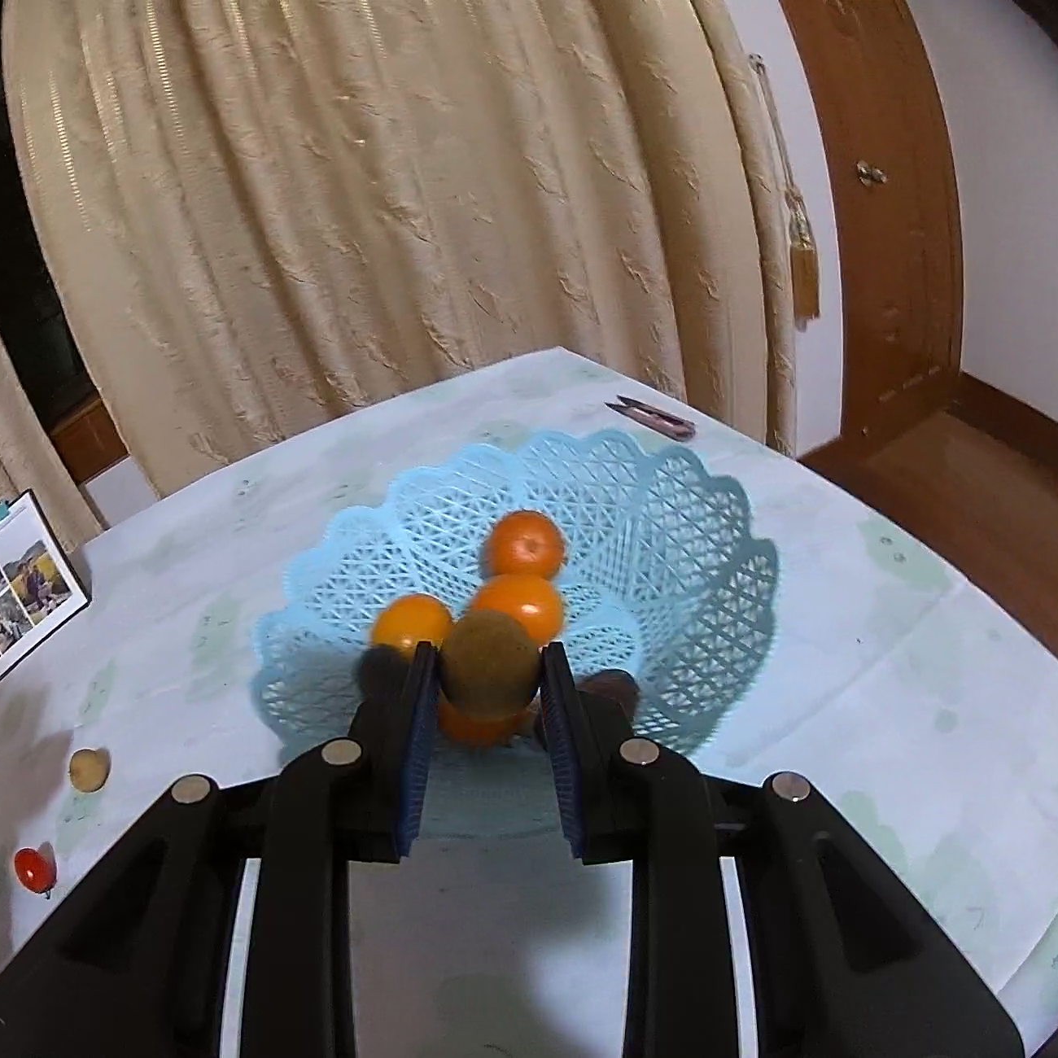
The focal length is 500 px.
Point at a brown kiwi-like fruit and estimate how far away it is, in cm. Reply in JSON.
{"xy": [488, 652], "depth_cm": 11.3}
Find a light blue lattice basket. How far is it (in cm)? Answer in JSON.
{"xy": [664, 582], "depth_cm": 21.7}
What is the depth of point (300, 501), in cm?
42.3
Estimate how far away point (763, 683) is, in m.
0.172
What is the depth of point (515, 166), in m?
0.604
